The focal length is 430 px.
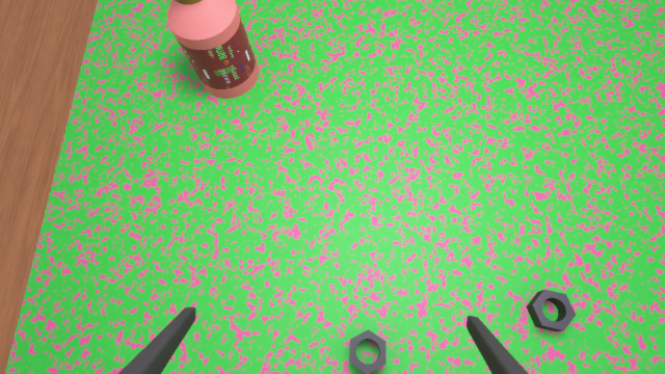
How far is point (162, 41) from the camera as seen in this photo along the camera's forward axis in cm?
43.8

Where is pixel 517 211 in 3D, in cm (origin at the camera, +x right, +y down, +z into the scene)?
(14.9, 2.0, 35.0)

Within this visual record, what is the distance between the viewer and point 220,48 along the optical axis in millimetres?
346

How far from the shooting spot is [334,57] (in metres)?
0.417

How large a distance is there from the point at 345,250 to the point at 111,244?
19.5cm

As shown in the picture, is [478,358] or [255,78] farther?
[255,78]

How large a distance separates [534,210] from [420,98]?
0.137 metres

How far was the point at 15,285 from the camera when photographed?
106.1cm

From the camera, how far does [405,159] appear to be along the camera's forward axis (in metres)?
0.373

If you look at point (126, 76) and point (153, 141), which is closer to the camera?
point (153, 141)

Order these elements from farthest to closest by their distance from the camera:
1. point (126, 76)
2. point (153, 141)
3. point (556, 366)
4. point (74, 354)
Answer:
1. point (126, 76)
2. point (153, 141)
3. point (74, 354)
4. point (556, 366)

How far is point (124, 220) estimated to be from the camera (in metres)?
0.368

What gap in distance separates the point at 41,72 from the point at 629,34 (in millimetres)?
1471

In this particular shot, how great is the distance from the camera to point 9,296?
1.051m

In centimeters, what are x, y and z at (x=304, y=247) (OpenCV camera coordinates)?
(-2.2, 4.9, 35.0)

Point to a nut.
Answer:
(381,348)

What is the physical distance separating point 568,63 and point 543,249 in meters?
0.180

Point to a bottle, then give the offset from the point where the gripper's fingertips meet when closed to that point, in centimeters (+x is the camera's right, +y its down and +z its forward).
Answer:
[215,45], offset (-9.1, -15.1, 21.0)

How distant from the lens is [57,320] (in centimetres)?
34.1
